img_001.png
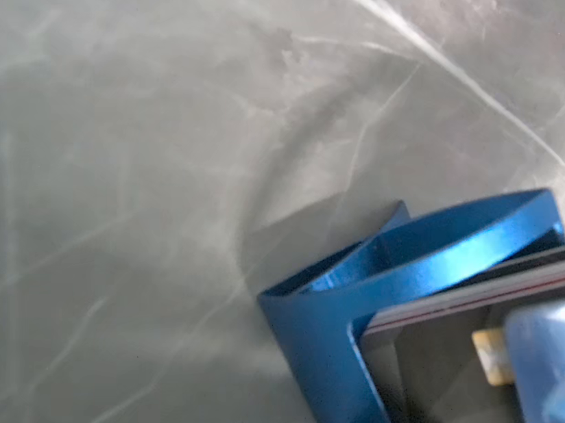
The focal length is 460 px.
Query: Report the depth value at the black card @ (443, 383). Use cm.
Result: 7.9 cm.
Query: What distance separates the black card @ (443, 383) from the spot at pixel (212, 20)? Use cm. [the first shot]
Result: 8.0 cm.
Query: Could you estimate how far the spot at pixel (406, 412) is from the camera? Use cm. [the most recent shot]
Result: 8.3 cm.
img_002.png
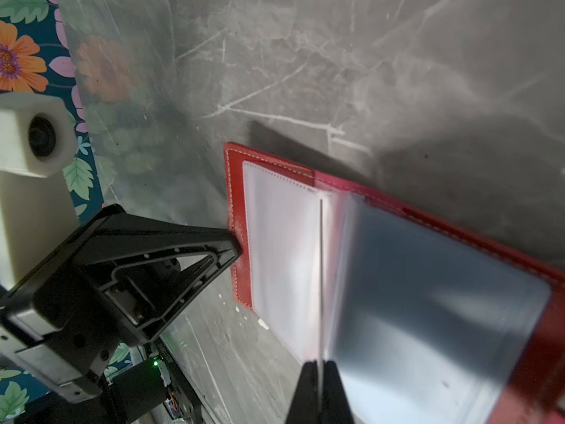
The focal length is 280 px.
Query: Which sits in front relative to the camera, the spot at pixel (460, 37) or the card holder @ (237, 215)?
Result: The spot at pixel (460, 37).
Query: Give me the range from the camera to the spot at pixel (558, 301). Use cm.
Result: 6.6 cm.
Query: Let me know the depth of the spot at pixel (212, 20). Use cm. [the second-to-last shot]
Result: 9.8 cm.
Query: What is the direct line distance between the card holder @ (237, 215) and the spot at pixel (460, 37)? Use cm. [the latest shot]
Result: 13.5 cm.
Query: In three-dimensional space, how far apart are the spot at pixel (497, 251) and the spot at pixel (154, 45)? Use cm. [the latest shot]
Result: 26.3 cm.
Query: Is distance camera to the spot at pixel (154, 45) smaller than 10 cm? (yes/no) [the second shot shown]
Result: No.
